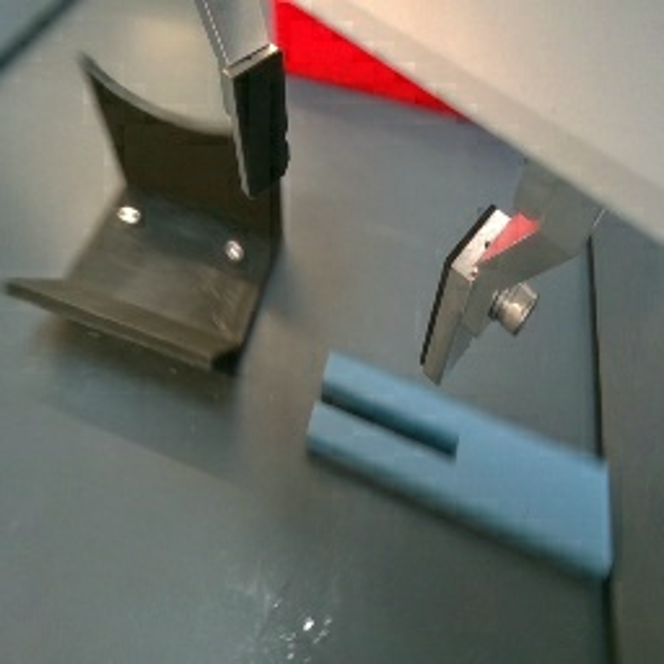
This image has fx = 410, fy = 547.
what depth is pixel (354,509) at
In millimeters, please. Around 207mm.
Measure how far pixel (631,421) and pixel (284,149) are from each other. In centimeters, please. Around 20.8cm.
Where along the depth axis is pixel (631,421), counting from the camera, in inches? Around 8.4in.
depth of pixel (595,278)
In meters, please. Around 0.268m.
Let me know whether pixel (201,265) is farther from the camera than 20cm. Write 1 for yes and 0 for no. 1
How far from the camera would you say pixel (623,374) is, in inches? Around 8.9in.
